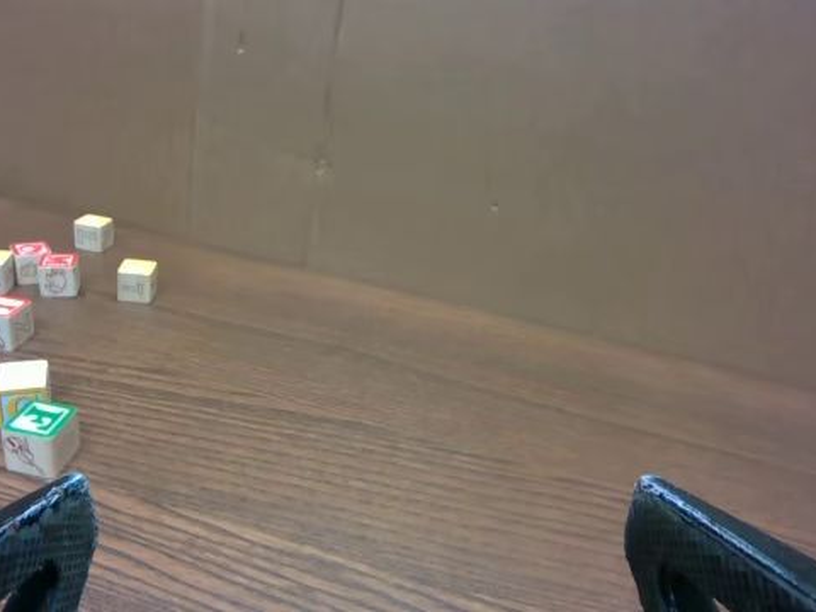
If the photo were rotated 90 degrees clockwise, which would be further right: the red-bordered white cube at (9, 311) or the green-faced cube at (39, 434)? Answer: The red-bordered white cube
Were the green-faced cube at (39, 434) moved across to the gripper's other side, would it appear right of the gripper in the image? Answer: Yes
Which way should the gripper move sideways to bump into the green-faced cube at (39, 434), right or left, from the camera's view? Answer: Left
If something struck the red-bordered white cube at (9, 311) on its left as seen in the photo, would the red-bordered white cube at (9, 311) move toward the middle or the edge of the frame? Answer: The middle
